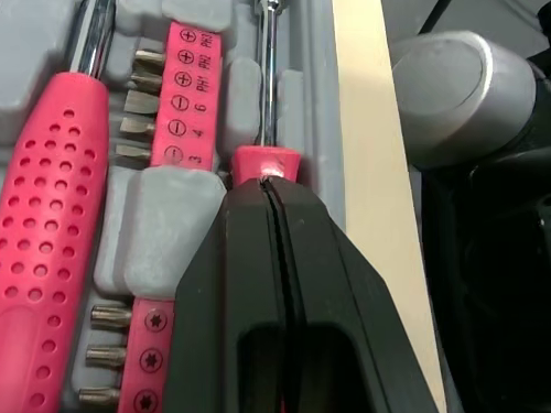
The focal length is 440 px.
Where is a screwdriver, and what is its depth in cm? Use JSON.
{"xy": [13, 355], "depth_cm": 8.0}
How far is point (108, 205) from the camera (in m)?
0.10
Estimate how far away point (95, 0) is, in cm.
12.2
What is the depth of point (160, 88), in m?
0.12
